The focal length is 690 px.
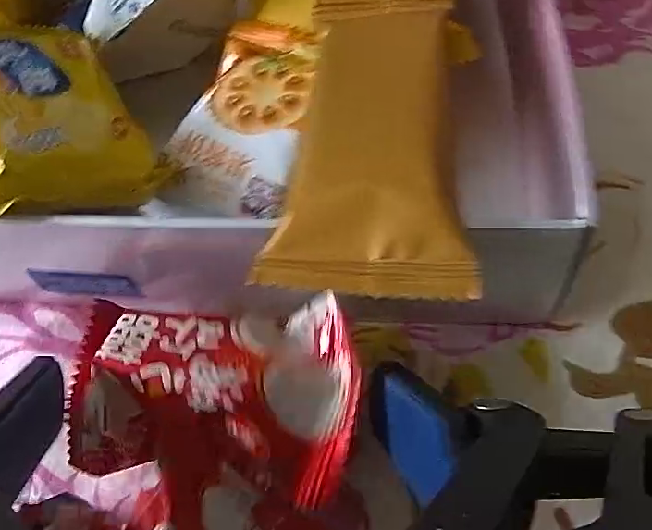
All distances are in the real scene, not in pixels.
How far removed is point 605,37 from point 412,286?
0.522 ft

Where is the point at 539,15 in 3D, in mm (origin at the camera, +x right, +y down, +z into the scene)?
(63, -69, 180)

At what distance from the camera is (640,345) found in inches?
6.75

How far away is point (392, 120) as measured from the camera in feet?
0.49

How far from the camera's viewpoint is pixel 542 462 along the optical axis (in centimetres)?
8.8

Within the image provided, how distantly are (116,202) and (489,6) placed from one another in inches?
6.08

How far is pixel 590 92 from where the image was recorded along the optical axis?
0.22 m

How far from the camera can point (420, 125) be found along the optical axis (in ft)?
0.49

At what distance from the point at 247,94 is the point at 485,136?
2.95 inches

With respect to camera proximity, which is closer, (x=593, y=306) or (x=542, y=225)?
(x=542, y=225)

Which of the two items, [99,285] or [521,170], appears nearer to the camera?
[99,285]

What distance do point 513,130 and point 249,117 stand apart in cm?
8.2

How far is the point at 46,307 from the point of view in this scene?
0.19 metres

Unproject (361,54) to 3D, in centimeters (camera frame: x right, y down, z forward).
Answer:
(0.9, -5.2, 16.4)

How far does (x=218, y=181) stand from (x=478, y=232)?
0.08m

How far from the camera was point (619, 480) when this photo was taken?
0.250 ft

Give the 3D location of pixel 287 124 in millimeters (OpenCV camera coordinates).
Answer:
(-10, -38, 182)

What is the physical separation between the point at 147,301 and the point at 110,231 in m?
0.03

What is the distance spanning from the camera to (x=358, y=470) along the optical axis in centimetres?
16.2

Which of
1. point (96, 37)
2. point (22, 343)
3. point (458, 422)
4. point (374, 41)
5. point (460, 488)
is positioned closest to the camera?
point (460, 488)

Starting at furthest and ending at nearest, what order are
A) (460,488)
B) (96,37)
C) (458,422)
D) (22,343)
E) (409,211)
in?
(96,37) → (22,343) → (409,211) → (458,422) → (460,488)

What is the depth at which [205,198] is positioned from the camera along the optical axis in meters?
0.18

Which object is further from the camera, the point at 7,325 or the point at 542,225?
the point at 7,325
